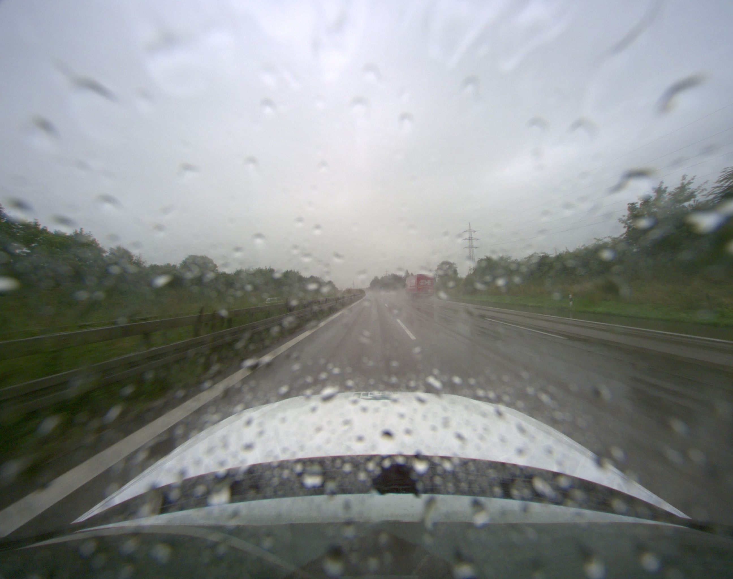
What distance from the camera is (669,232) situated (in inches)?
740

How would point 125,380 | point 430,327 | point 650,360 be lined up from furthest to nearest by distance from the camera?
1. point 430,327
2. point 650,360
3. point 125,380

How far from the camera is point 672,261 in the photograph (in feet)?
59.1

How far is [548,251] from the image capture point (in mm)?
34655

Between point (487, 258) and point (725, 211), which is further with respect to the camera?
point (487, 258)

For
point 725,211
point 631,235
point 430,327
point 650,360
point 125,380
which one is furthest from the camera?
point 430,327

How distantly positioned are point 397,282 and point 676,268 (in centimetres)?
2958

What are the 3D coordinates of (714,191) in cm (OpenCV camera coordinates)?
(2150, -595, 1721)

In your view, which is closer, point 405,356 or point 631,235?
point 405,356

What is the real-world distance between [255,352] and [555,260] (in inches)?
1327

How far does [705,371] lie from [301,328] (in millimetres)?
11509

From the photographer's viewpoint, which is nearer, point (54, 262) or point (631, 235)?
point (631, 235)

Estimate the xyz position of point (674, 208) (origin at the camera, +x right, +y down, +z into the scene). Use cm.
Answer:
(2160, -561, 1956)

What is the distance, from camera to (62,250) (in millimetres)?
28647

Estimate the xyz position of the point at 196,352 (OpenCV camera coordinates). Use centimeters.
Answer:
(-338, 122, 530)

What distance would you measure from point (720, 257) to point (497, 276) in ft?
93.3

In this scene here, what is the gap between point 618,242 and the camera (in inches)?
907

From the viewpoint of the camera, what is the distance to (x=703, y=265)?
16.1 m

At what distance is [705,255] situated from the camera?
55.0 feet

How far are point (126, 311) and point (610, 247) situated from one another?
1880 inches

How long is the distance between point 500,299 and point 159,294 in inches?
1705

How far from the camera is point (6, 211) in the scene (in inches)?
935

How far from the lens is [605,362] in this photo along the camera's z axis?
5.53 metres
